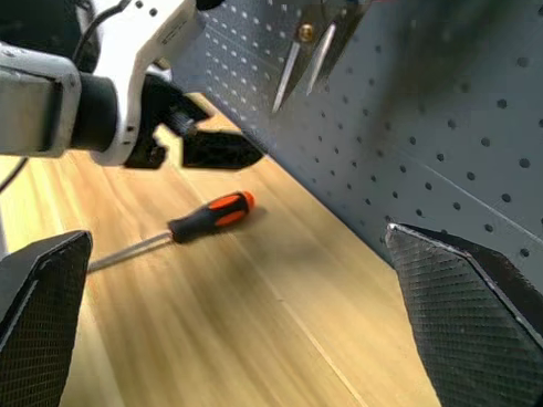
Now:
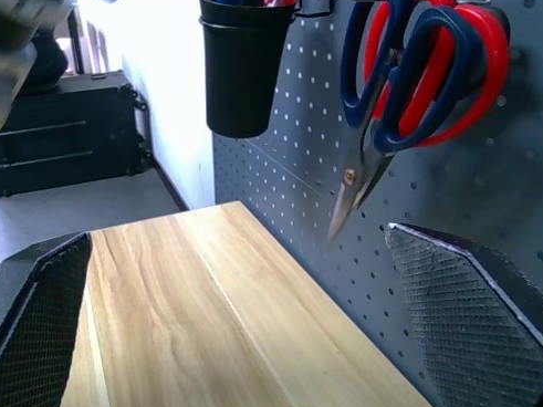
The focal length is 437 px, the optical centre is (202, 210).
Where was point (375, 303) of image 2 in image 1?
[337, 178]
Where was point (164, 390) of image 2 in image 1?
[138, 273]
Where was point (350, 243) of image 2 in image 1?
[313, 121]
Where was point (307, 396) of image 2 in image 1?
[276, 267]
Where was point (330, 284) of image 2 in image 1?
[293, 166]
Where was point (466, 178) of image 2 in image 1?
[432, 33]
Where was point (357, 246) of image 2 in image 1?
[320, 122]
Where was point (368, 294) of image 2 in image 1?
[331, 171]
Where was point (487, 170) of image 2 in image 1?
[454, 22]
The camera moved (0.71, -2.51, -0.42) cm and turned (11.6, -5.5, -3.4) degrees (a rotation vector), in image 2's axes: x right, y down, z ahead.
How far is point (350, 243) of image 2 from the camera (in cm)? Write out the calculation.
Same point in image 1: (313, 121)
Lens distortion: small
With the camera's turn undone = (313, 121) rotated by (-11.6, 5.5, 3.4) degrees = (359, 217)
Parallax in y = 217 - 243 = -26 px
Pixels from centre = 217 - 210 = 7 px
Depth = (focal length * move down - pixels from centre * move ahead) / parallax = (437 * (-2.51) - 7 * (-0.42)) / (-26) = (-1096.87 - (-2.94)) / (-26) = -1093.93 / (-26) = 42.1 cm
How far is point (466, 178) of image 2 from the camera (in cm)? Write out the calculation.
Same point in image 1: (432, 33)
Lens distortion: small
With the camera's turn undone = (432, 33) rotated by (-11.6, 5.5, 3.4) degrees = (481, 137)
Parallax in y = 137 - 178 = -41 px
Pixels from centre = 137 - 210 = -73 px
Depth = (focal length * move down - pixels from centre * move ahead) / parallax = (437 * (-2.51) - (-73) * (-0.42)) / (-41) = (-1096.87 - 30.66) / (-41) = -1127.53 / (-41) = 27.5 cm
